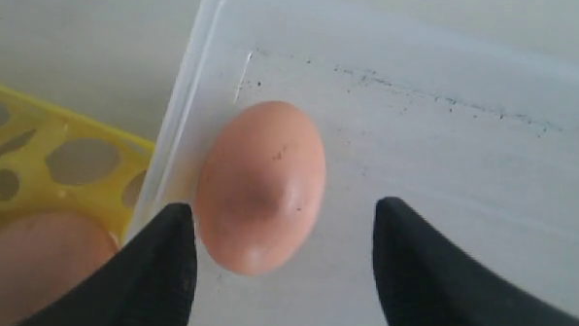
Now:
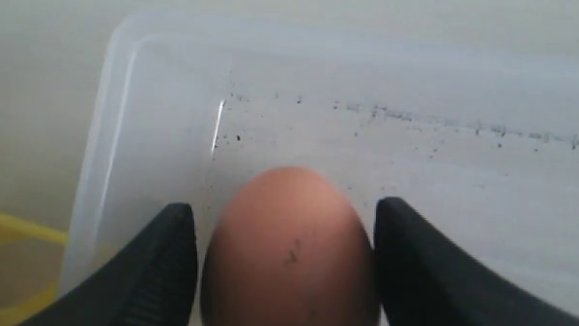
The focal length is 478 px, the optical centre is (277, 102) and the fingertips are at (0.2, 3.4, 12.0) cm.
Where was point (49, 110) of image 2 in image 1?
[100, 46]
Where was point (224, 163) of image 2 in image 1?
[245, 101]
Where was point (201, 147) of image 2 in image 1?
[229, 88]
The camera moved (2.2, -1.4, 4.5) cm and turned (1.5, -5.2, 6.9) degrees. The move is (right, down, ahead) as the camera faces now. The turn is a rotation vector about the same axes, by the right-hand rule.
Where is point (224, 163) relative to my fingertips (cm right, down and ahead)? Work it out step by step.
In image 1: (245, 101)
Lens distortion: small
Without the rotation = (245, 101) rotated by (-1.5, 5.2, -6.9) degrees = (289, 115)
Shift in x = 289 - 224 = 65 px
Pixels from centre = 289 - 277 = 12 px
Depth = (focal length * move right - pixels from centre * move ahead) / shift = (478 * 2.2 - 12 * 4.5) / 65 = (1051.6 - 54) / 65 = 997.6 / 65 = 15.3 cm
Right of the camera = (x - centre x) * depth / focal length = (224 - 277) * 15.3 / 478 = -1.7 cm
Down from the camera = (y - centre y) * depth / focal length = (163 - 102) * 15.3 / 478 = 2.0 cm
Offset = (right, down, depth) - fingertips = (-1.7, 2.0, 15.3) - (0.2, 3.4, 12.0) = (-1.9, -1.4, 3.3) cm
Between the fingers? no
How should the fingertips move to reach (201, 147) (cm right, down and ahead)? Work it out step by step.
In image 1: (229, 88)
Lens distortion: small
Without the rotation = (229, 88) rotated by (-1.5, 5.2, -6.9) degrees = (272, 104)
Shift in x = 272 - 201 = 71 px
Pixels from centre = 272 - 277 = -5 px
Depth = (focal length * move right - pixels from centre * move ahead) / shift = (478 * 2.2 - (-5) * 4.5) / 71 = (1051.6 - (-22.5)) / 71 = 1074.1 / 71 = 15.1 cm
Right of the camera = (x - centre x) * depth / focal length = (201 - 277) * 15.1 / 478 = -2.4 cm
Down from the camera = (y - centre y) * depth / focal length = (147 - 102) * 15.1 / 478 = 1.4 cm
Offset = (right, down, depth) - fingertips = (-2.4, 1.4, 15.1) - (0.2, 3.4, 12.0) = (-2.6, -2.0, 3.1) cm
Between the fingers? no
